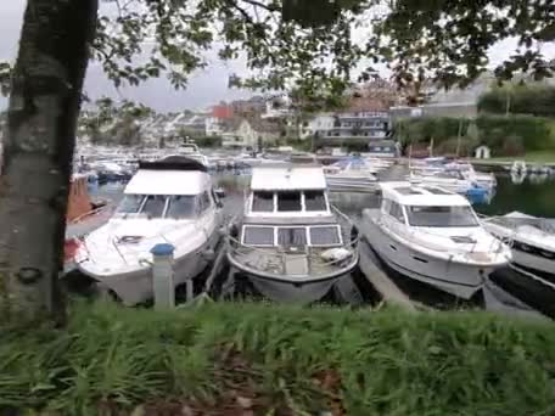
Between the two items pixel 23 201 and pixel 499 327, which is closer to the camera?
pixel 23 201

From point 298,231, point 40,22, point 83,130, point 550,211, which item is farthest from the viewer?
point 550,211

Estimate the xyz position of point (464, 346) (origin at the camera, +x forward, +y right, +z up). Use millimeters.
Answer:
(3285, 1186, -877)

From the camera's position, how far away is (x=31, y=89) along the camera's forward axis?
2.91 m

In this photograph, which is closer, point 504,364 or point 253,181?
point 504,364

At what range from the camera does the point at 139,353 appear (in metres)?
3.05

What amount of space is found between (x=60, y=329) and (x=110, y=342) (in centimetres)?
33

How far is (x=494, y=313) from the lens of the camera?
4.01 metres

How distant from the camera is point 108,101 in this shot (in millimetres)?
4677

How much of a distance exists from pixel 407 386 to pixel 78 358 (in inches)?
75.7

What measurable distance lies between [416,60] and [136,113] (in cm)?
262

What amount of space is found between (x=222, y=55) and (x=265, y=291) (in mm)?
7023

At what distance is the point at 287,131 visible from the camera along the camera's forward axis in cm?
567

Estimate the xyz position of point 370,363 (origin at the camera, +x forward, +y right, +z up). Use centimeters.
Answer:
(315, 57, -95)

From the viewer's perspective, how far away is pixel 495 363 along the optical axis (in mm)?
3151

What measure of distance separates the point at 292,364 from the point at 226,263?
1151 cm

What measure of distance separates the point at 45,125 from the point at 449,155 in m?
82.5

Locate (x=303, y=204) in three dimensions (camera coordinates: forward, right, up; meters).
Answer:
(14.29, 0.72, 0.08)

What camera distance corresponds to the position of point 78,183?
20924 millimetres

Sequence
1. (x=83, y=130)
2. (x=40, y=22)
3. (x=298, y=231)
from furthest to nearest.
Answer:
(x=298, y=231) > (x=83, y=130) > (x=40, y=22)

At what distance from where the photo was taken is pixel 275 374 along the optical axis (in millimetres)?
3057

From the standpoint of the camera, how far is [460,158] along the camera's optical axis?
77890 mm

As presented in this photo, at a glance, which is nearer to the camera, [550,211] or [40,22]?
[40,22]
